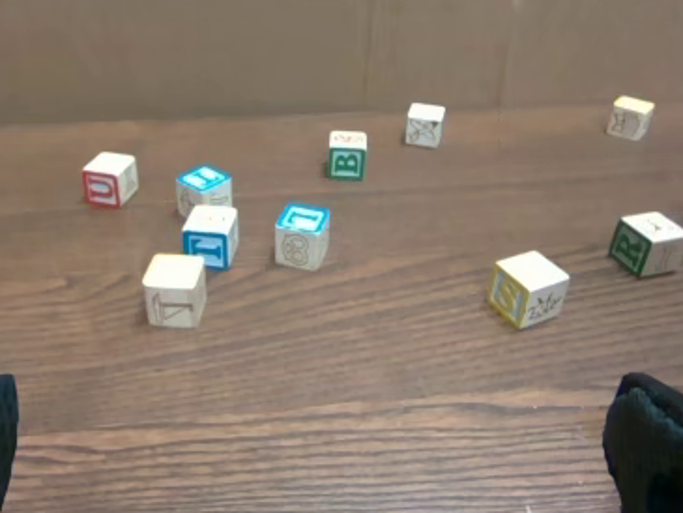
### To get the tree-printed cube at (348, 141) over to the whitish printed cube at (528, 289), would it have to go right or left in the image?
right

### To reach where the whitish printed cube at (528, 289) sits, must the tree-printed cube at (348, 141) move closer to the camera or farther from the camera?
closer

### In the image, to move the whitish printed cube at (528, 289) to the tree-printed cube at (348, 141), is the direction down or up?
up

